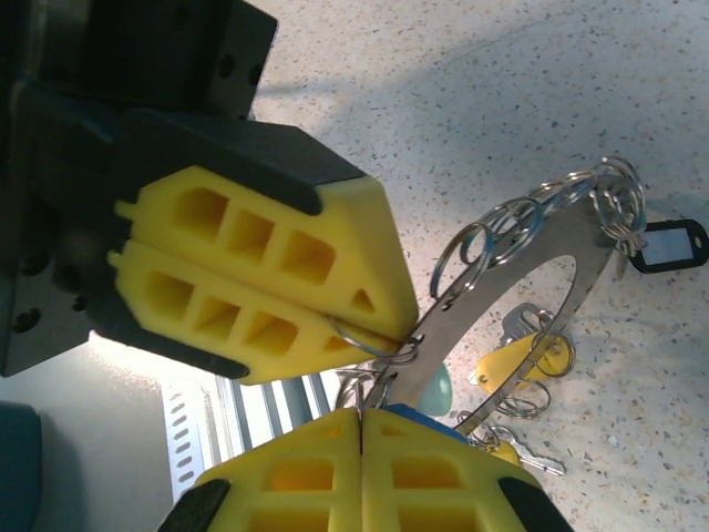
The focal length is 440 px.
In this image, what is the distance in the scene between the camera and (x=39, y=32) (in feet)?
0.268

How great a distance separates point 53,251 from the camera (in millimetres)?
96

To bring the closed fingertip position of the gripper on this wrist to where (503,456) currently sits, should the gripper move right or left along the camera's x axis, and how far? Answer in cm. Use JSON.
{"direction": "right", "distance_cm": 7.2}

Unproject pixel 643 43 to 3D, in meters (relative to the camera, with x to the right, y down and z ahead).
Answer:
(0.158, -0.125, 0.237)

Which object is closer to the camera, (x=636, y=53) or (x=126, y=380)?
(x=636, y=53)

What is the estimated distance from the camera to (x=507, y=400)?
0.730 feet

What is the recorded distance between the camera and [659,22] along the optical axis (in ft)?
0.771

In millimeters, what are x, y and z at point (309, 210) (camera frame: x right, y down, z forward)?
(-9, -11, 83)

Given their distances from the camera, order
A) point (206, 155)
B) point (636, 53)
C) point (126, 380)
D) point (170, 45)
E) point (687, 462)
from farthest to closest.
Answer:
point (126, 380) → point (636, 53) → point (687, 462) → point (170, 45) → point (206, 155)

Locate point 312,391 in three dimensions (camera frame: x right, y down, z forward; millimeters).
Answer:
(-29, 82, 293)

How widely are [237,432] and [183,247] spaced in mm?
266

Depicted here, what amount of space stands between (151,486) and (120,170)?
1.169 ft

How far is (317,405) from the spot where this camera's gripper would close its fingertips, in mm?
205

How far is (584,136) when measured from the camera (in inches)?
9.44

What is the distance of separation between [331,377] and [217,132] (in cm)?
22.7

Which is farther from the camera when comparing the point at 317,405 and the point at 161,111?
the point at 317,405

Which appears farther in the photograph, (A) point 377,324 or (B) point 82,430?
(B) point 82,430

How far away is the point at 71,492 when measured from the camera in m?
0.407

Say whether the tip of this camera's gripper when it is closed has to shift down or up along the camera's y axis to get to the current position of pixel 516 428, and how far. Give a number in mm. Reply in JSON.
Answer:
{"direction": "down", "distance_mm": 45}

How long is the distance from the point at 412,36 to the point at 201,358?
1.048 feet

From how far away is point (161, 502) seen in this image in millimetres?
340

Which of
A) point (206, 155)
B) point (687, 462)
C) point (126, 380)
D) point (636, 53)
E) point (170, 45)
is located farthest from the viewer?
point (126, 380)

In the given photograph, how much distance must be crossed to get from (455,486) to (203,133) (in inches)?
2.91

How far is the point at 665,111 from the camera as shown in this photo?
221mm

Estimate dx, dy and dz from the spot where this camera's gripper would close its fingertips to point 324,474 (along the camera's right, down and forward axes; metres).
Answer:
(-0.007, -0.001, -0.022)

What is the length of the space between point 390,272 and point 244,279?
31 millimetres

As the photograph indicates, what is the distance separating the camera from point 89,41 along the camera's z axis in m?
0.087
